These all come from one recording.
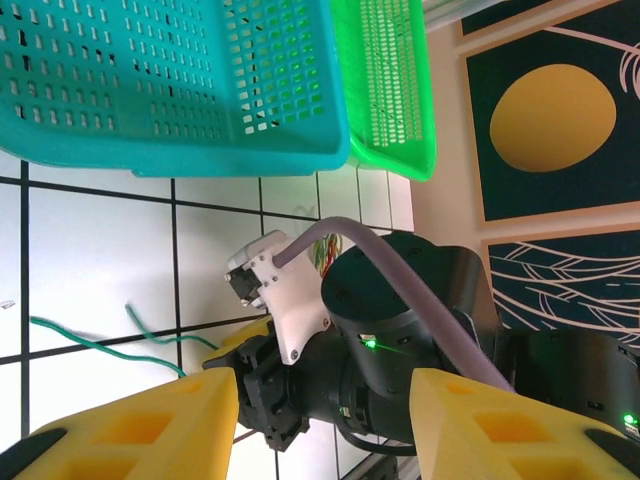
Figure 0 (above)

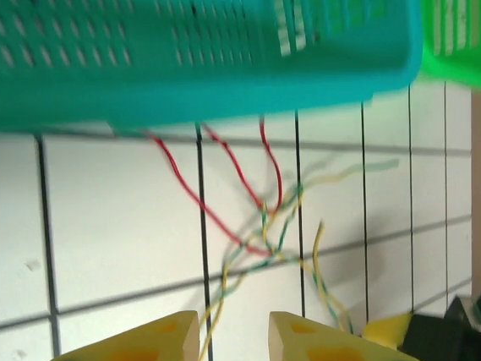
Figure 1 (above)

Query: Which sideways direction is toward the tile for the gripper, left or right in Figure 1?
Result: left
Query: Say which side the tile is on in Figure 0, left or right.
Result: left
